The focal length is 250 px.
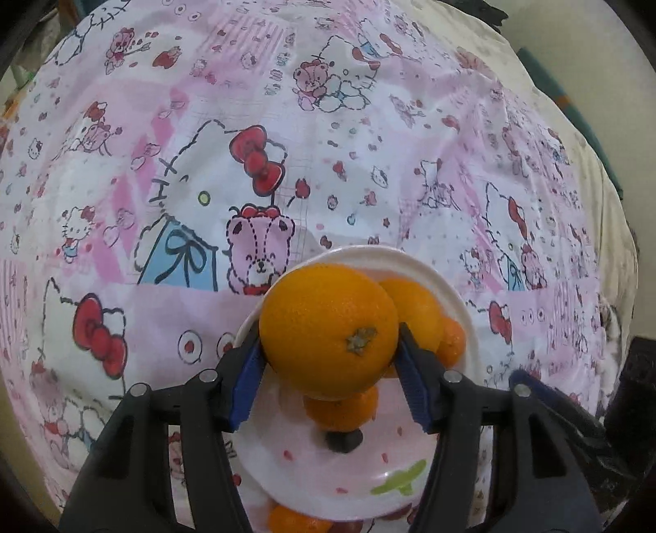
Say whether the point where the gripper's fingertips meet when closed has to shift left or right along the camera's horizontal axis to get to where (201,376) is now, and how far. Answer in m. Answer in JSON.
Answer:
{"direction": "left", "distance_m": 0.043}

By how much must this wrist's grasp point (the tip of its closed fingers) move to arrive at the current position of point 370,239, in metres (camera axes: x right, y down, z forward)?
(0.029, -0.052, 0.047)

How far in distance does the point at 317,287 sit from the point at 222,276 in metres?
0.072

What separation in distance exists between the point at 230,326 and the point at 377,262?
0.337 ft

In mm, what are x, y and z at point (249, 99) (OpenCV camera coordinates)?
(-71, -145, 182)

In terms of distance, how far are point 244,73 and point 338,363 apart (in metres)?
0.260

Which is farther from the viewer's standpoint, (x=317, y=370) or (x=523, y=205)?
(x=523, y=205)

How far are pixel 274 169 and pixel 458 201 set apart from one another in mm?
187

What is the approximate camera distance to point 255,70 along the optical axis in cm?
19.3

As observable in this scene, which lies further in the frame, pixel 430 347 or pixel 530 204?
pixel 530 204

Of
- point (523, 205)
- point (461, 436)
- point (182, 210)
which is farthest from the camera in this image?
point (523, 205)

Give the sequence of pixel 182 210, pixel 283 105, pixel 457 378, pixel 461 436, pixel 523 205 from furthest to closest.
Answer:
pixel 523 205 > pixel 283 105 > pixel 182 210 > pixel 457 378 > pixel 461 436

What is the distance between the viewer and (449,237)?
215 mm

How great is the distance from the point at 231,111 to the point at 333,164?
3.92 inches

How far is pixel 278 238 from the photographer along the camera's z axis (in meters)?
0.158

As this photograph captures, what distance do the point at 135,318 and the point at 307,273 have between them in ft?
0.332

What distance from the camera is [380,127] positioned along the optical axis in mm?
209

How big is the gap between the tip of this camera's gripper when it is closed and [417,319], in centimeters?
4.9

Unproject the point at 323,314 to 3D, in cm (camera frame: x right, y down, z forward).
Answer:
(-0.2, 1.8, 8.7)

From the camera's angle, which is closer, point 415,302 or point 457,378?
point 457,378

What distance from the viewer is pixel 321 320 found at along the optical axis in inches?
3.39

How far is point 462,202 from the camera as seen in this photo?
0.238m

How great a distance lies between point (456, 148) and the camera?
0.844 ft

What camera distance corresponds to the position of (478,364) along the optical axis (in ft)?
0.581

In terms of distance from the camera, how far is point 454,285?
202 mm

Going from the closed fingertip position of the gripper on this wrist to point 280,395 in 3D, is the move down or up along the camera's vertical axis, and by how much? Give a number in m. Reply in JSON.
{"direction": "down", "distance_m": 0.044}

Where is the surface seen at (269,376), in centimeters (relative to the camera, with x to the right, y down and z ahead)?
(-3.4, 6.4, 13.2)
